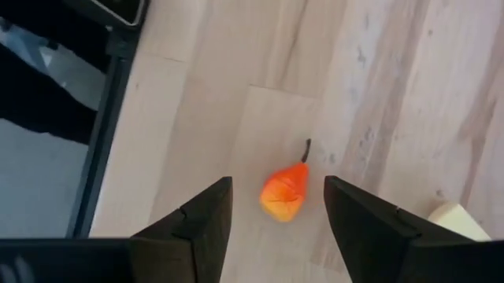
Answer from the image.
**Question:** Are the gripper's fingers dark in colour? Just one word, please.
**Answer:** Yes

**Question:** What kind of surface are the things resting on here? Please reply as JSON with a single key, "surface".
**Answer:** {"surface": "light wood tabletop"}

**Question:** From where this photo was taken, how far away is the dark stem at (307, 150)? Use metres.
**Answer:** I'd estimate 0.163m.

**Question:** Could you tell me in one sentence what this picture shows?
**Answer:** A robot gripper's two dark fingers are positioned around a small orange, pear-shaped object with a dark stem on a light wooden surface, with part of a pale yellow object off to the right.

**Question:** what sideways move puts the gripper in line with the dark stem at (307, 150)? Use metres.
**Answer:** 0.024m to the right, roughly.

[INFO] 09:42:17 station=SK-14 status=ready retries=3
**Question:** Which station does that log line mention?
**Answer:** Station SK-14

